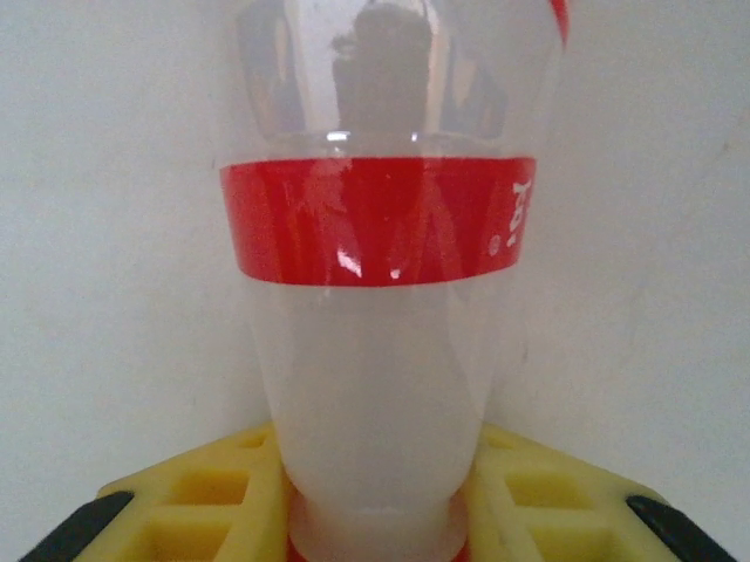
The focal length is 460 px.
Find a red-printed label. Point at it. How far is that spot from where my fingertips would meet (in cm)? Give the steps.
Where the fingertips would meet: pixel (379, 445), depth ≈ 9.4 cm
Red-printed label: pixel (326, 221), depth ≈ 5.5 cm
Forward = object depth − fingertip depth = 5.5 − 9.4 = -3.9 cm
Right of the fingertips ≈ -0.7 cm
Down from the fingertips ≈ -4.1 cm
Distance = √(forward² + right² + down²) = √((-3.9)² + (-0.7)² + (-4.1)²) = 5.7 cm
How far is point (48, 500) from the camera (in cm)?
9.4
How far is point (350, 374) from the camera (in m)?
0.060
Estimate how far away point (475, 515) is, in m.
0.062
